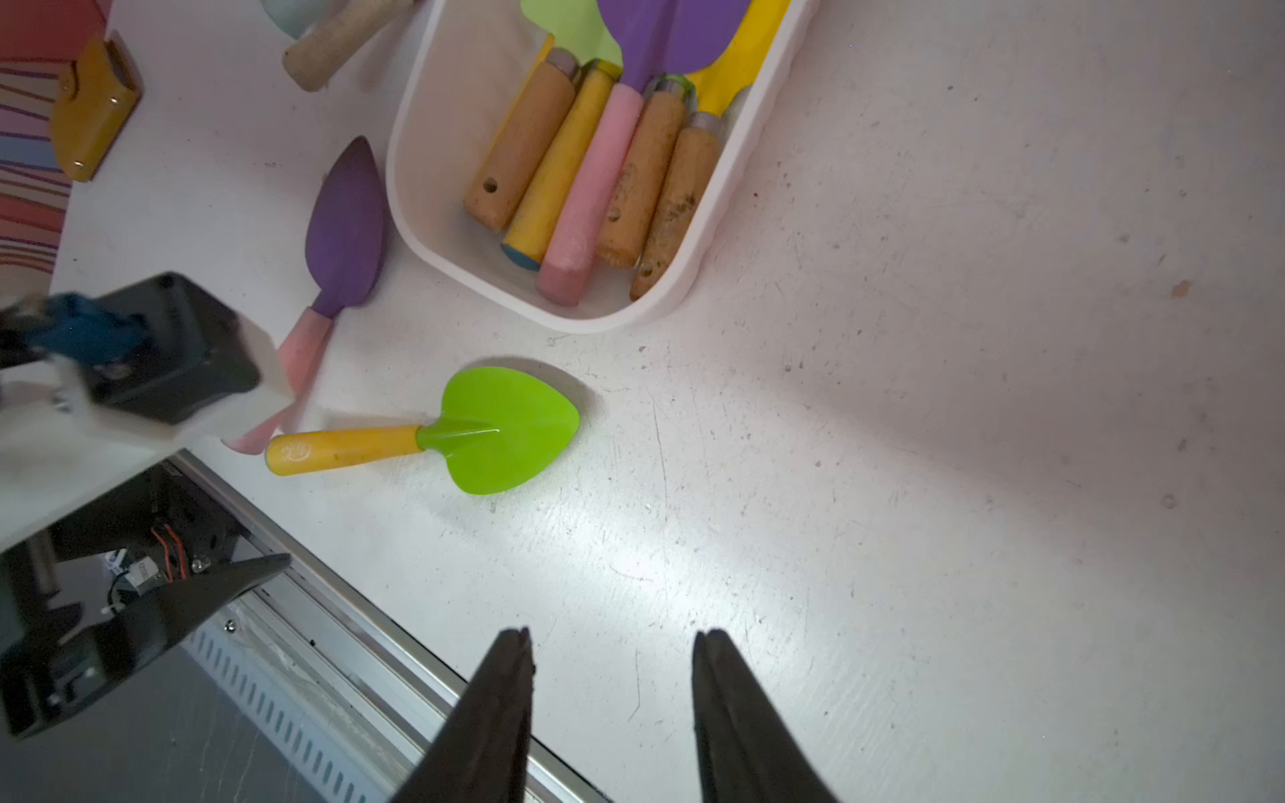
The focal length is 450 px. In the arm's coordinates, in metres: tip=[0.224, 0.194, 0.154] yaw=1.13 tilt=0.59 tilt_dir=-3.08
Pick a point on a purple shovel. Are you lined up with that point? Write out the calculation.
Purple shovel: pixel (345, 227)
Spot straight below the gripper: (709, 519)
Offset right in the image ≈ -0.241 m
Offset up in the image ≈ 0.169 m
Image right, in the arm's axes = (cos(yaw), sin(yaw)) = (cos(1.13), sin(1.13)) = (0.427, 0.904)
Image up, in the arm's axes = (-sin(yaw), cos(yaw)) = (-0.904, 0.427)
Move = offset right × image right + offset up × image up = -0.241 × (0.427, 0.904) + 0.169 × (-0.904, 0.427) = (-0.256, -0.146) m
Goal = tip + move = (0.224, 0.194) + (-0.256, -0.146) = (-0.032, 0.048) m
Distance to move = √((-0.256)² + (-0.146)²) = 0.295 m
Lined up (within 0.02 m)? 0.295 ≥ 0.02, so no
